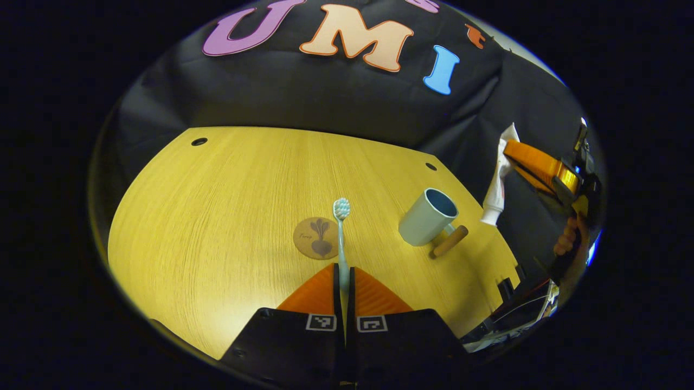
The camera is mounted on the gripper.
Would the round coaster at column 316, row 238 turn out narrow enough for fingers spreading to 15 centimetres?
Yes.
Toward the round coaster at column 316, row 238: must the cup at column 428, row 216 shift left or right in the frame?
Left.
